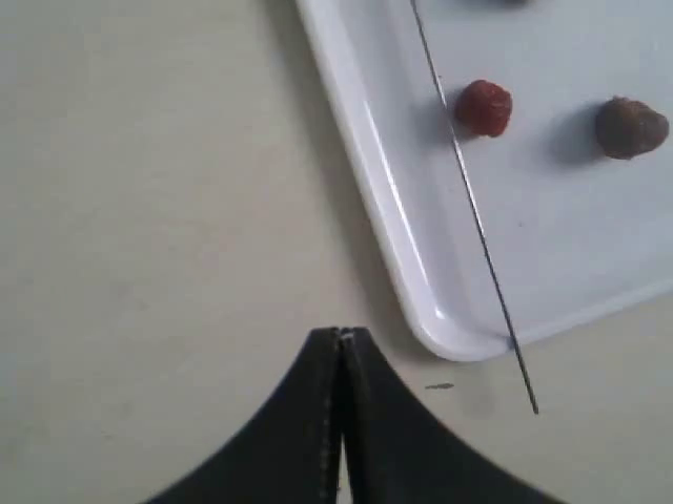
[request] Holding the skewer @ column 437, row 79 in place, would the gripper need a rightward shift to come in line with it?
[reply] Yes.
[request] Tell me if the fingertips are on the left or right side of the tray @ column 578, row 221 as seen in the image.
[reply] Left.
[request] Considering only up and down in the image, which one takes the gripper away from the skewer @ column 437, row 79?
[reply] Down.
